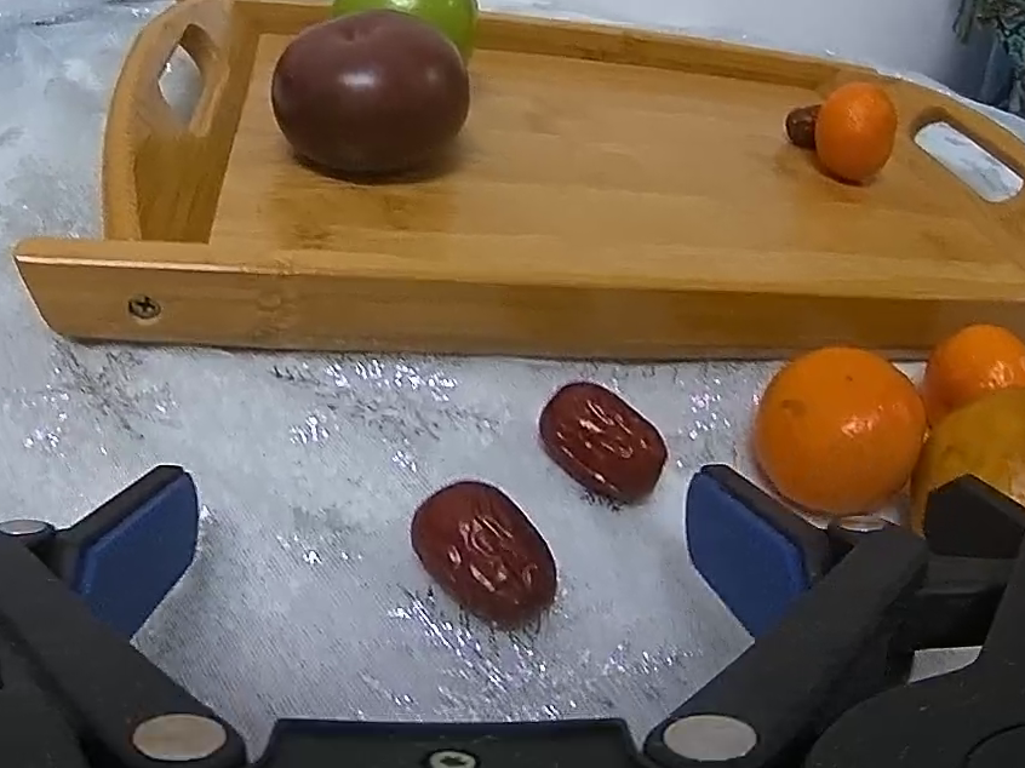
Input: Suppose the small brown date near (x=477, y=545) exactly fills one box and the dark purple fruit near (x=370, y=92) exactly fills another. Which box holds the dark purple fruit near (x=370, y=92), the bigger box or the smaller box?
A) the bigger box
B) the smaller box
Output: A)
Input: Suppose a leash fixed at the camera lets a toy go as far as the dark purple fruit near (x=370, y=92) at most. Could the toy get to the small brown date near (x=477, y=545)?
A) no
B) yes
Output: B)
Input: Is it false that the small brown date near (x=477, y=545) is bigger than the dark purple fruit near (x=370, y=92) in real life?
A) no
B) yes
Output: B)
